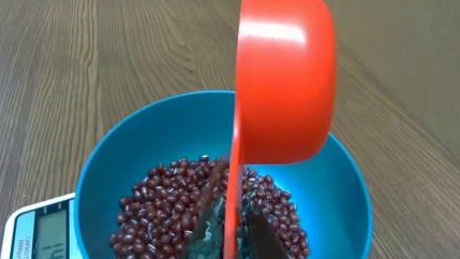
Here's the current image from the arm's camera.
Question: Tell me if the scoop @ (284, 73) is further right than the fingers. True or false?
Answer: true

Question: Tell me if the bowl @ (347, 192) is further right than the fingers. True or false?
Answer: true

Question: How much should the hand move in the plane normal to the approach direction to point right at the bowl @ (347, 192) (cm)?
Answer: right by 6.6 centimetres / down by 7.8 centimetres

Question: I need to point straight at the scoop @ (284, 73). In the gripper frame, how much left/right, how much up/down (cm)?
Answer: right by 1.1 centimetres / up by 3.8 centimetres

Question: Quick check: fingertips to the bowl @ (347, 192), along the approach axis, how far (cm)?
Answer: about 10.4 centimetres

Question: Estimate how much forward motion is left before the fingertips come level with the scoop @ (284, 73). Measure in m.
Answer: about 0.015 metres

